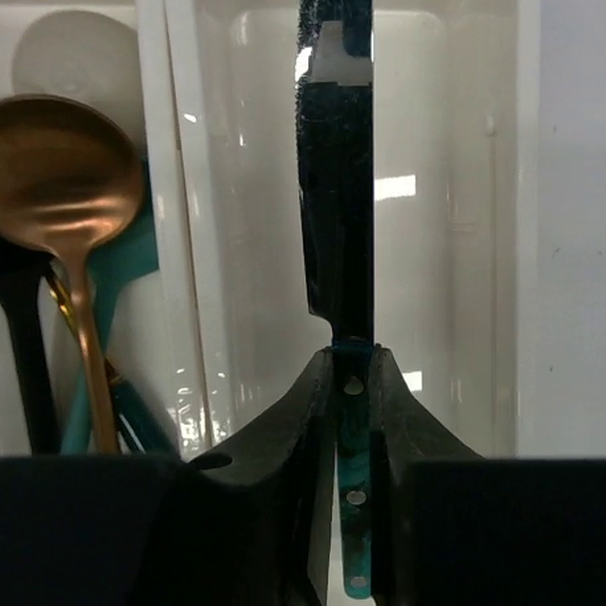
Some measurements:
From the copper spoon located at (x=49, y=175), is the gripper toward the right or left edge of the image?
right

Gripper to the right of the teal spoon located at (x=126, y=258)? Return a boolean.
true

State whether the black spoon located at (x=3, y=267) appears to the right or left of the fingertips in the image.
left

The copper spoon located at (x=49, y=175) won't move. To reach it, does the black spoon located at (x=3, y=267) go up or down in the image?
up

